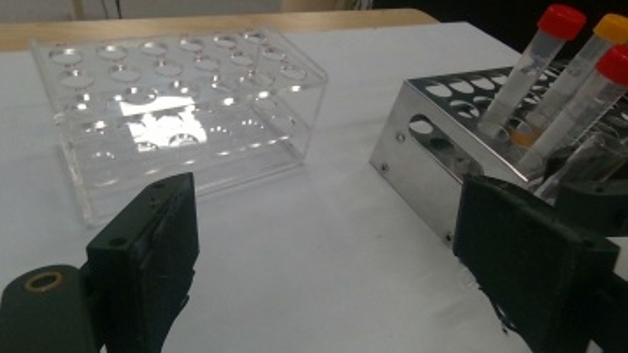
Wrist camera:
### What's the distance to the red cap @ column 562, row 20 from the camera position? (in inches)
8.3 inches

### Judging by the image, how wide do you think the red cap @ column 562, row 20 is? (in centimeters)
2.0 centimeters

